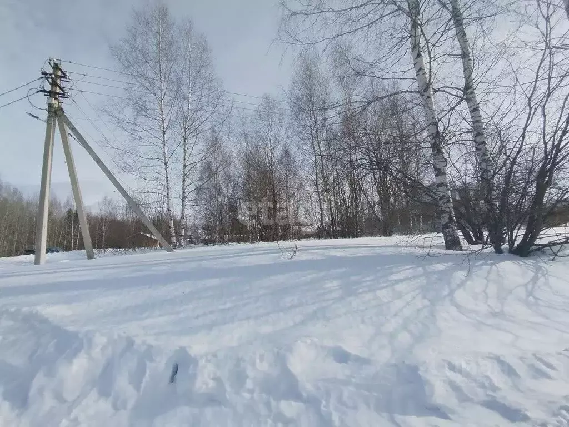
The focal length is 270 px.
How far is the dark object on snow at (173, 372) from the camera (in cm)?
228.5
